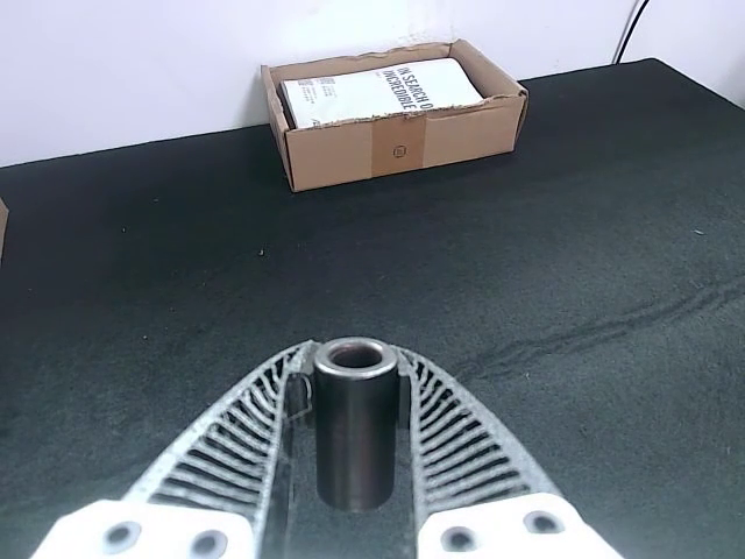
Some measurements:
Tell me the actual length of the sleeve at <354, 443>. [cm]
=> 4.1
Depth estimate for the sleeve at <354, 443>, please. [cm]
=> 11.8
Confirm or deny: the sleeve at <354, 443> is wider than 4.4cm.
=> nope
